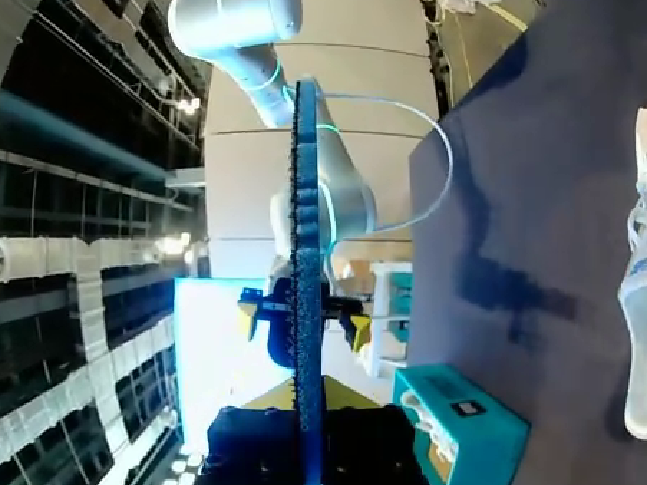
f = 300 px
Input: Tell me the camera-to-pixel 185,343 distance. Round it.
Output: 1.4 meters
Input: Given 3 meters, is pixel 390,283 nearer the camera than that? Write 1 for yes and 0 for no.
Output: 1
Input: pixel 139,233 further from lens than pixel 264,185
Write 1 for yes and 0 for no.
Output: 1
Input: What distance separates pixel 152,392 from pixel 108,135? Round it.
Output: 5.4 meters
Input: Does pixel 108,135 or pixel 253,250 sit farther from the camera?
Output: pixel 108,135
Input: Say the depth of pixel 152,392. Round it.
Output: 5.4 meters
